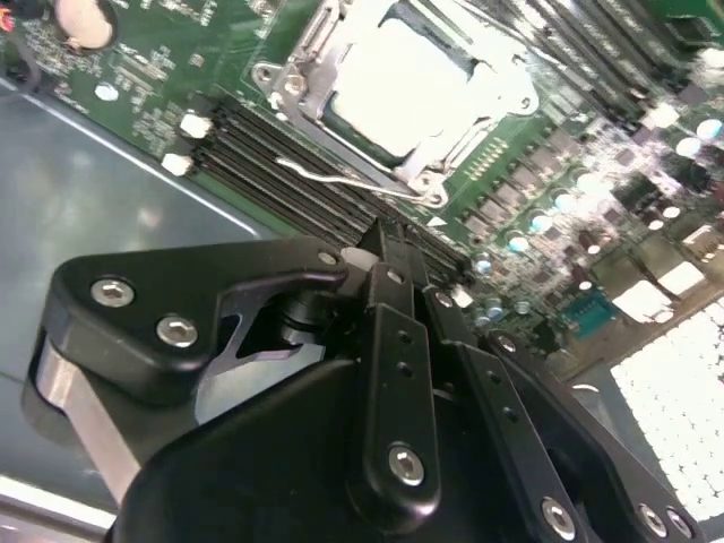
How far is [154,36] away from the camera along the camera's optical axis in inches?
7.00

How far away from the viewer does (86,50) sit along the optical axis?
181mm

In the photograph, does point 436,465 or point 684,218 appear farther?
point 684,218

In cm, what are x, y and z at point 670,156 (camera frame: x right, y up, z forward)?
(13.8, 5.0, 19.7)

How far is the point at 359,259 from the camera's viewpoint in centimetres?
12.8

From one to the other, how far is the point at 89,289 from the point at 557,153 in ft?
0.616

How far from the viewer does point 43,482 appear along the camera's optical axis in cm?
24.1

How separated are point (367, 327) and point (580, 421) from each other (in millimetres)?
51

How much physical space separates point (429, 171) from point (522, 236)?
57 millimetres

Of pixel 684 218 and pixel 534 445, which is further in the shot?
pixel 684 218

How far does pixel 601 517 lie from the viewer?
8.1cm

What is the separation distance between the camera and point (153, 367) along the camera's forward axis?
0.211ft

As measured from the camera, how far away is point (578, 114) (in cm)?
18.8

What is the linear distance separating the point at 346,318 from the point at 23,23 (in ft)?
0.598

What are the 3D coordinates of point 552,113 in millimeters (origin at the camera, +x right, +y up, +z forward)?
(81, 66, 188)

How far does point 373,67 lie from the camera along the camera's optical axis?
17.4 cm

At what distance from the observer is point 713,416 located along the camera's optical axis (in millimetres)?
175

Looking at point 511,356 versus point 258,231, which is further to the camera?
point 258,231

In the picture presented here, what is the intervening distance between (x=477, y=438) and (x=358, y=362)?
2.6 centimetres

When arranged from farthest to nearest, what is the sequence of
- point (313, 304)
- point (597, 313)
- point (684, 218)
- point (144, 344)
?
point (597, 313), point (684, 218), point (313, 304), point (144, 344)

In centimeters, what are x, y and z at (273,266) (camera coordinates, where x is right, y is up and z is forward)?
(-1.9, 0.1, 9.7)

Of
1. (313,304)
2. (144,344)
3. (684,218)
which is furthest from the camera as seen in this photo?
(684,218)

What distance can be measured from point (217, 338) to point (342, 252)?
0.191 ft
